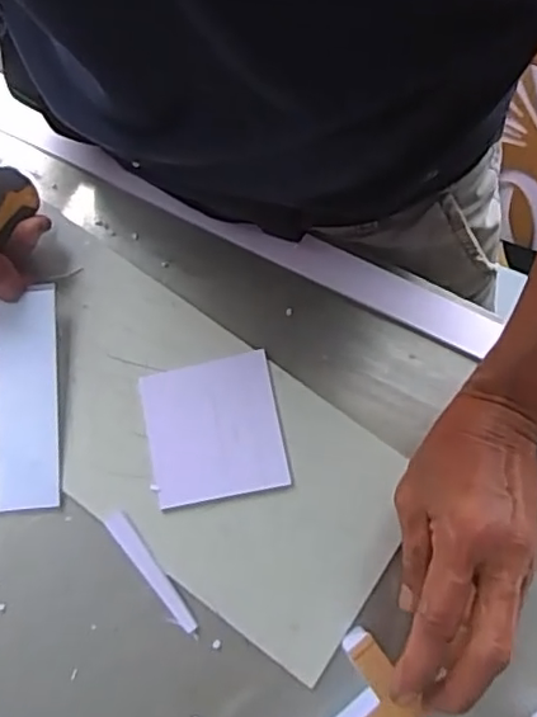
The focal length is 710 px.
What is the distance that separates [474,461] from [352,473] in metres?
0.088

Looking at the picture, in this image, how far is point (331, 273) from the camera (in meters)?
0.477

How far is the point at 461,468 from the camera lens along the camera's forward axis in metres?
0.374

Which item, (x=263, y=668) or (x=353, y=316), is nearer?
(x=263, y=668)

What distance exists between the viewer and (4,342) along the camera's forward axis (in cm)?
45.4

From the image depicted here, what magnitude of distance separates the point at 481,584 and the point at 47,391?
0.273 meters

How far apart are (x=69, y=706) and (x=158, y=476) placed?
13.1cm

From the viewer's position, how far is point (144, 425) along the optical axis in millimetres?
456

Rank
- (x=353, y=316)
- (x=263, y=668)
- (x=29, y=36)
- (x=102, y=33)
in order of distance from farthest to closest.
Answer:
(x=353, y=316) > (x=263, y=668) > (x=29, y=36) > (x=102, y=33)

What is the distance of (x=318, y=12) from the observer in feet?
0.827

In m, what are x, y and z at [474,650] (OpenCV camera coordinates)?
(0.098, 0.136, 0.355)

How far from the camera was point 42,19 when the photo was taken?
0.920 feet

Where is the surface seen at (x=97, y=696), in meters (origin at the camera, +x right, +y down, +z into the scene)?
(-0.096, 0.187, 0.430)

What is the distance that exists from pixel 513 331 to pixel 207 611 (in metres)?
0.238

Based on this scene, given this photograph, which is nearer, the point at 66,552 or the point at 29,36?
the point at 29,36

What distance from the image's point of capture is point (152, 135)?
0.355m

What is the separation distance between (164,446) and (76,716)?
0.498 ft

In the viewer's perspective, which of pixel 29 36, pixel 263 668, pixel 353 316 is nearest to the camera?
pixel 29 36

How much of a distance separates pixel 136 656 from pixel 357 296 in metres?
0.255

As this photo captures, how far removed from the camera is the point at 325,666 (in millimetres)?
427

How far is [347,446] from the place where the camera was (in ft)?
1.466

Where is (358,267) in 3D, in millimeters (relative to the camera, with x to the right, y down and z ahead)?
(62, -64, 479)

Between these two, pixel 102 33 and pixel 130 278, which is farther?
pixel 130 278
